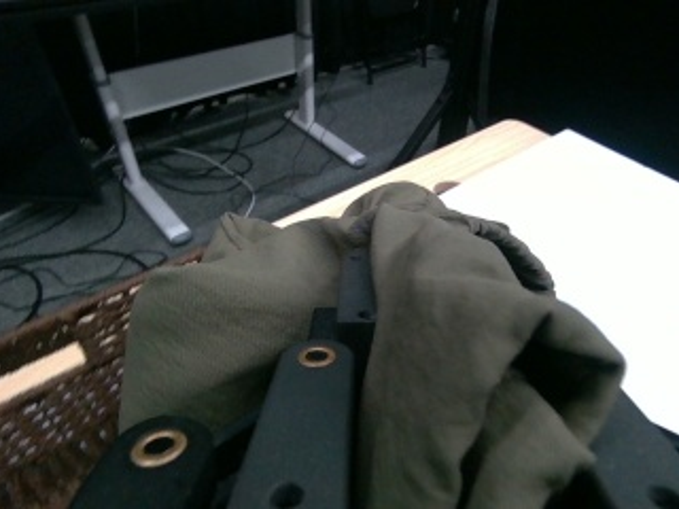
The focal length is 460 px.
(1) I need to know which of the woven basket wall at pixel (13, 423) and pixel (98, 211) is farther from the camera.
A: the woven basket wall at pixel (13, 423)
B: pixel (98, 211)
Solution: B
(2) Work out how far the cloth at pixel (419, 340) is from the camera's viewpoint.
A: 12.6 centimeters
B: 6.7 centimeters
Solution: B
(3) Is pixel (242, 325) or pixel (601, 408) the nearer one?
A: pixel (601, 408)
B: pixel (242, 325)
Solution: A
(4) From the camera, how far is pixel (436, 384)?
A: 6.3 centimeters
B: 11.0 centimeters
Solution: A
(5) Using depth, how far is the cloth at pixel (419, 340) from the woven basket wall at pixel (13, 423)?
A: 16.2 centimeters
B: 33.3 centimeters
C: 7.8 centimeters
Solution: B
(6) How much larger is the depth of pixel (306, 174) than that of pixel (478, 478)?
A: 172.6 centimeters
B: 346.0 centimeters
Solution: A
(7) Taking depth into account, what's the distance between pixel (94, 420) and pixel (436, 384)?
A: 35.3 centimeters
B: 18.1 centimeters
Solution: A
